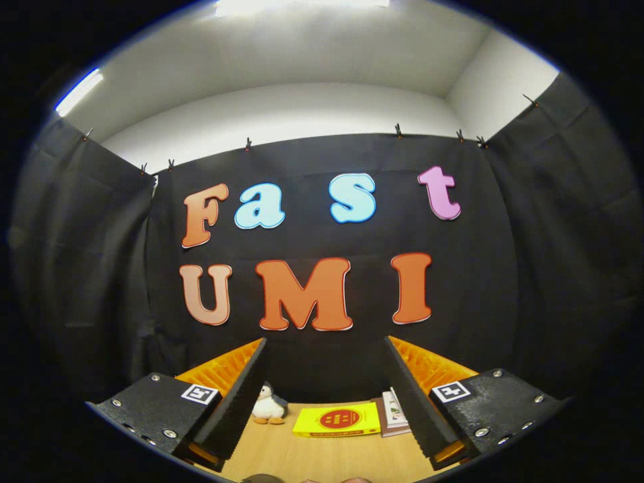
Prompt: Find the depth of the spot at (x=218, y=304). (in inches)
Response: About 33.2 inches.

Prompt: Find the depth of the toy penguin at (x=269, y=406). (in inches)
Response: About 19.3 inches.

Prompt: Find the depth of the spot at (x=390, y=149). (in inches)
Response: About 33.3 inches.

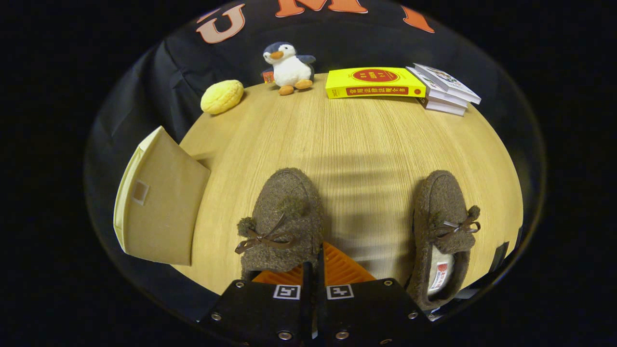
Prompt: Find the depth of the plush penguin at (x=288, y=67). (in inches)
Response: About 13.5 inches.

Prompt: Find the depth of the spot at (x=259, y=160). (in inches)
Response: About 11.8 inches.

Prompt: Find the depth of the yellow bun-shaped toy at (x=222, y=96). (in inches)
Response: About 15.2 inches.

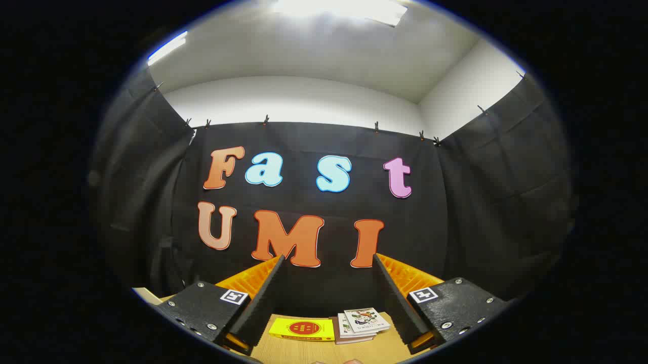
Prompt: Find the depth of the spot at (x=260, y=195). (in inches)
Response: About 32.7 inches.

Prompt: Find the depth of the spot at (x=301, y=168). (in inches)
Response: About 34.2 inches.

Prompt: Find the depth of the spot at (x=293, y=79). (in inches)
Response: About 63.1 inches.

